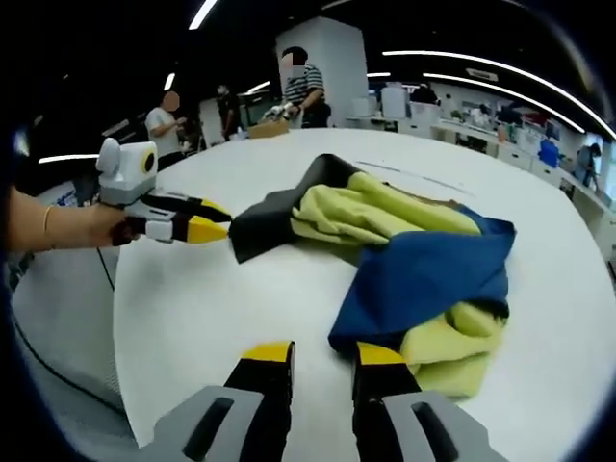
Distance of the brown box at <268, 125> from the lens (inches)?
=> 42.2 in.
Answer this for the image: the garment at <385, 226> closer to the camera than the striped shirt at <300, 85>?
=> Yes.
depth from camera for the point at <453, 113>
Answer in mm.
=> 3231 mm.
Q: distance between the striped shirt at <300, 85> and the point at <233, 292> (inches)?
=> 69.1 in.
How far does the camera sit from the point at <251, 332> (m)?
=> 0.147 m.
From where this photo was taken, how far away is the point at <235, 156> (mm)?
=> 745 mm.
